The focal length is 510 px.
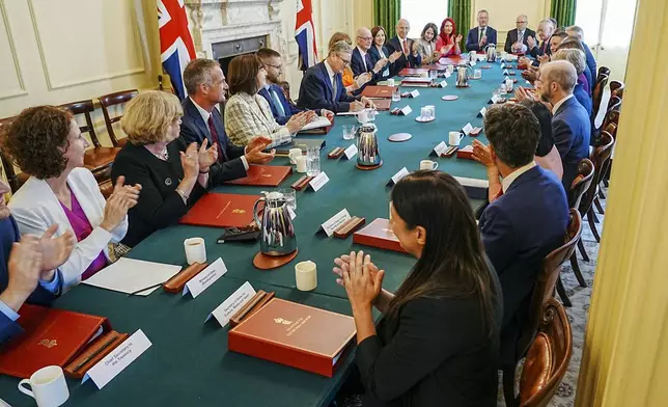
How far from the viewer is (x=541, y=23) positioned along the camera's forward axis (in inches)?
276

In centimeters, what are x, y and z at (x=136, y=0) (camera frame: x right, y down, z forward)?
(-186, -191, 481)

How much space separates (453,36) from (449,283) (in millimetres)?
7520

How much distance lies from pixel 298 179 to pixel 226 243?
760mm

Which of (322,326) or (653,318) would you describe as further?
(322,326)

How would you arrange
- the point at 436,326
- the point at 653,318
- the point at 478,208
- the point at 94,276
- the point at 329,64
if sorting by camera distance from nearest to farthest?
the point at 653,318
the point at 436,326
the point at 94,276
the point at 478,208
the point at 329,64

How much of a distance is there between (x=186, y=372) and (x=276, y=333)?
233 millimetres

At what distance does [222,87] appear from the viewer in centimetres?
288

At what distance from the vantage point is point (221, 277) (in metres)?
1.67

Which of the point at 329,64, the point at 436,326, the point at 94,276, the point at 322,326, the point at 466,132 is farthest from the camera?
the point at 329,64

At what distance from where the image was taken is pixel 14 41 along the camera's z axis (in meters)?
3.75

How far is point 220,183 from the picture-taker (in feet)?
8.51

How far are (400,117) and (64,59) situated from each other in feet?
9.16

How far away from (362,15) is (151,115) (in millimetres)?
7890

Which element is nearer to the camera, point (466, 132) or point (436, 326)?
point (436, 326)

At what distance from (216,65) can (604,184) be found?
11.5 feet

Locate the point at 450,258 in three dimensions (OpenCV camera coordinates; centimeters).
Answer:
(27, 13, 117)

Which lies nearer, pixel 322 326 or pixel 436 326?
pixel 436 326

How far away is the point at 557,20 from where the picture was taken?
827 cm

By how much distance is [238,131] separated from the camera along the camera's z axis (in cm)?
334

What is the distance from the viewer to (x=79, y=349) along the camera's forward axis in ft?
4.25

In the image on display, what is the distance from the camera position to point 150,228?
219 cm

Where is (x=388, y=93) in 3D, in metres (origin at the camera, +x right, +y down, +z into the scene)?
(0.48, -0.97, 4.52)
